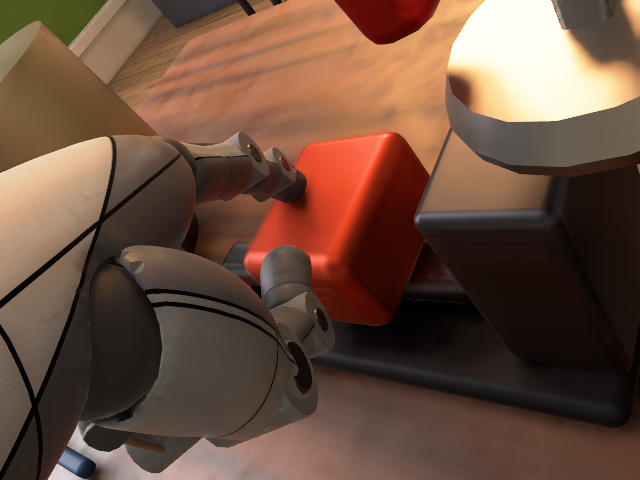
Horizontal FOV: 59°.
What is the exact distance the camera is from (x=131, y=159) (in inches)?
4.35

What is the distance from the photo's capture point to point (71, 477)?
32.9 cm

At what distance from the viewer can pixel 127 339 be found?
0.267ft

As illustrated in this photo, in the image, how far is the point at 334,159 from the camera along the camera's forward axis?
231 millimetres

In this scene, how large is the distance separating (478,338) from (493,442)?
3.8 centimetres

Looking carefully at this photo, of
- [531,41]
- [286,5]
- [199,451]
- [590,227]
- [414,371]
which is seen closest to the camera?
[531,41]

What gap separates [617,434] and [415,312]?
87mm

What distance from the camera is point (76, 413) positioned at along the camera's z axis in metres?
0.07

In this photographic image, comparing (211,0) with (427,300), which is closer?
(427,300)

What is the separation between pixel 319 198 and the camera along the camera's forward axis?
0.724 feet

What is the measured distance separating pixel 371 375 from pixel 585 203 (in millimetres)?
127

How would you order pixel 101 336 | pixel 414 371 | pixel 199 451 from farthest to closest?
pixel 199 451
pixel 414 371
pixel 101 336

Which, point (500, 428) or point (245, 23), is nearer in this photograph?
point (500, 428)

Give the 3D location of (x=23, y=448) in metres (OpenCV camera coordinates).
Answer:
(-0.032, 0.023, 0.062)

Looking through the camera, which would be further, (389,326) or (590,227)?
(389,326)

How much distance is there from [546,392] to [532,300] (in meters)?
0.05

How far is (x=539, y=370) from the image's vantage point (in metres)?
0.20

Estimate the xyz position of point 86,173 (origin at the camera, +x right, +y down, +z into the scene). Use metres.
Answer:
(-0.040, -0.011, 0.097)

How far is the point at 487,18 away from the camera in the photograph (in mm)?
135

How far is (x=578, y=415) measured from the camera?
0.605 ft

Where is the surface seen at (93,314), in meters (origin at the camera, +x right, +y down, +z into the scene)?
(-0.032, 0.010, 0.080)

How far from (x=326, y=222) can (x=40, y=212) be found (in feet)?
0.44

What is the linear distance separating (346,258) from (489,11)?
0.301 feet
